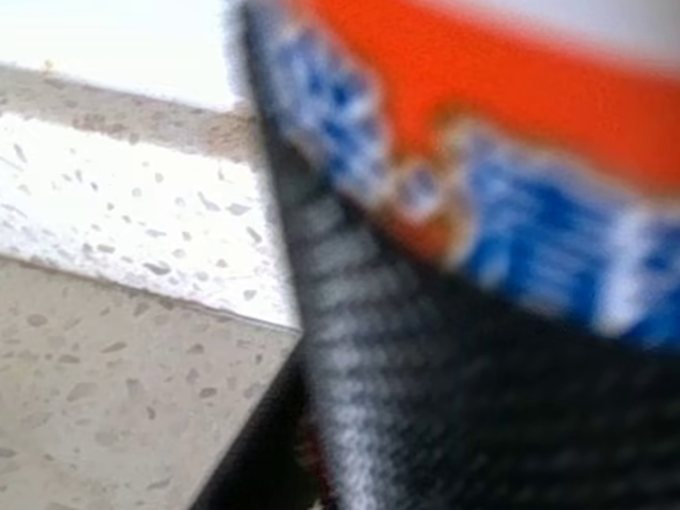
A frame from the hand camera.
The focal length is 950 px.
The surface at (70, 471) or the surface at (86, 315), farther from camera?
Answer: the surface at (86, 315)
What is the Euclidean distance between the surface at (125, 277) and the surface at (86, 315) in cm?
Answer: approx. 1.1cm
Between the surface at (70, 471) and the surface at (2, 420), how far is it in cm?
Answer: approx. 1.8cm
